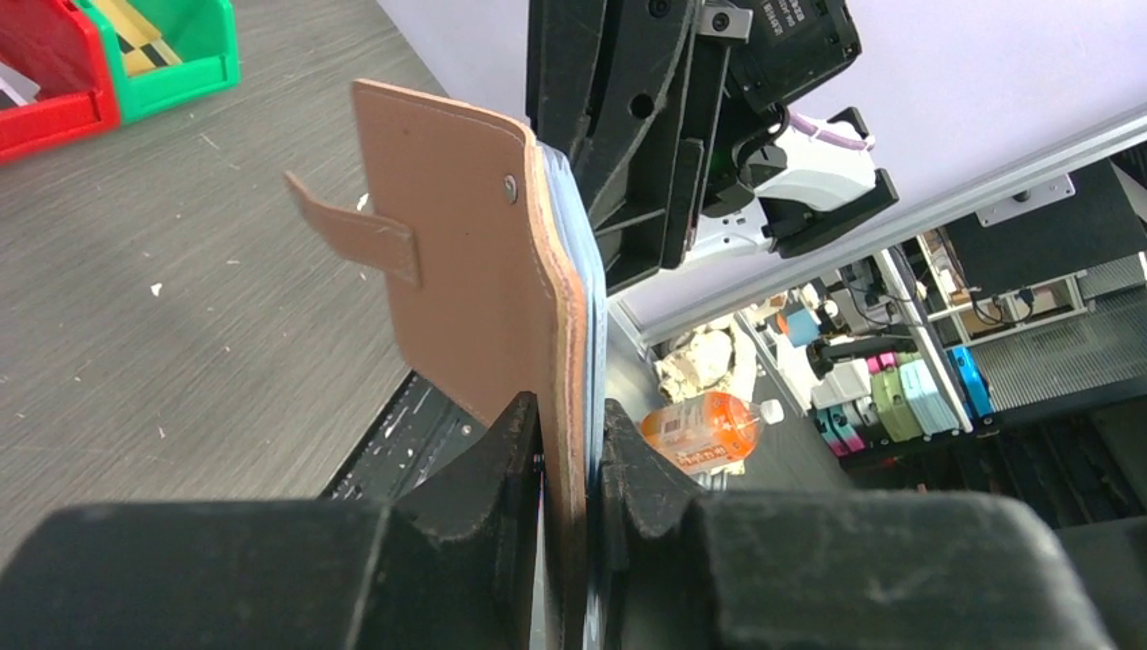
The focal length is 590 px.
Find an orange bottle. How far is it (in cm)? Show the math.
Position in the image: (702, 432)
Endpoints: (703, 394), (726, 463)
Size in pixels = √((726 − 703)² + (463 − 394)²) = 73 px
Actual size ≈ 10.1 cm
Depth = focal length × actual size ÷ size in pixels = 590 × 10.1 ÷ 73 = 81.6 cm
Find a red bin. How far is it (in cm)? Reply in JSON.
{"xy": [49, 37], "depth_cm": 37.8}
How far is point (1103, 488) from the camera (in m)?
4.341
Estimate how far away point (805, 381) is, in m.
1.555
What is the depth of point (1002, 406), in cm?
489.4
